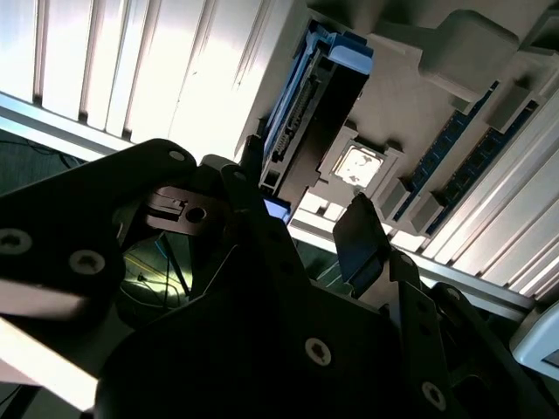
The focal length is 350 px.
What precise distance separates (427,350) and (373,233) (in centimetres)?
5.9

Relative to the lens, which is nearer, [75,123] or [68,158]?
[75,123]

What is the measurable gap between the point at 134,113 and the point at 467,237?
1.163 feet

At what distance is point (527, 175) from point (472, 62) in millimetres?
242

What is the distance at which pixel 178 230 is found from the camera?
0.347 ft

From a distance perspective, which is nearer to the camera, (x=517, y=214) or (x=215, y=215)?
(x=215, y=215)

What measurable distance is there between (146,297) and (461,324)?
166.8 centimetres

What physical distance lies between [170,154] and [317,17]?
0.202 metres

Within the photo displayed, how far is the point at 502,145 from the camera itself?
10.80 inches

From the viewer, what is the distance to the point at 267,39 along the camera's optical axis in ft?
0.894

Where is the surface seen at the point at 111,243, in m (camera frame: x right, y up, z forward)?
(-0.034, -0.007, 0.069)

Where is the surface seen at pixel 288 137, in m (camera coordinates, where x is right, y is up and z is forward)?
(0.004, 0.031, 0.153)

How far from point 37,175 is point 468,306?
60.06 inches

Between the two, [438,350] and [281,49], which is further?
[281,49]

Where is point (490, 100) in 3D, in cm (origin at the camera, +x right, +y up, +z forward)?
(17.5, 8.8, 28.2)

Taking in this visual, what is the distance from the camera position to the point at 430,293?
0.388 feet

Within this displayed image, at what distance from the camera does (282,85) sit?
0.936 ft

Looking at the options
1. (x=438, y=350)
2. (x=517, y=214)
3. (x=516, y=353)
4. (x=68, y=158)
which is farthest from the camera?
(x=68, y=158)

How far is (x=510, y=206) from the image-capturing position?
0.341 meters

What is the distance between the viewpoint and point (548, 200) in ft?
1.102

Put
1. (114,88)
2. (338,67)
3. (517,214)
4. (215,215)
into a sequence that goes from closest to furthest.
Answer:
(215,215) < (338,67) < (114,88) < (517,214)

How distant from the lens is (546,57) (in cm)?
24.6

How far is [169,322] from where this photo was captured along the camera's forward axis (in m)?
0.066
